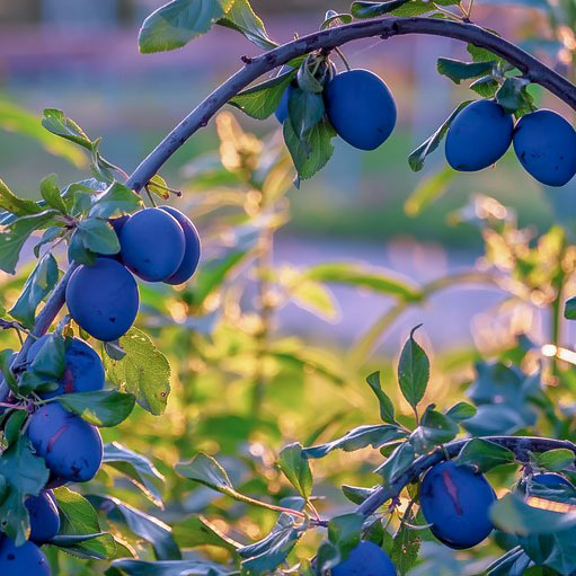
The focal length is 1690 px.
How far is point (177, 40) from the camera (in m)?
0.751
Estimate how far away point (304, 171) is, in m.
0.865
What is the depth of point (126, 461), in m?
0.938
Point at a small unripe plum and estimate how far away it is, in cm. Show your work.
Location: (457, 504)
Edges: (442, 462), (471, 546)
Span in the image = √((471 - 442)² + (546 - 462)²) = 89 px
Physical span ≈ 4.1 cm
Distance from the camera = focal length · physical span / span in the image = 1690 · 4.1 / 89 = 77.9 cm
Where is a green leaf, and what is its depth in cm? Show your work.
Location: (363, 280)
Edges: (308, 268), (421, 293)
Span in the image = √((421 - 308)² + (293 - 268)²) = 116 px
Physical span ≈ 10.3 cm
Distance from the camera = focal length · physical span / span in the image = 1690 · 10.3 / 116 = 150.1 cm
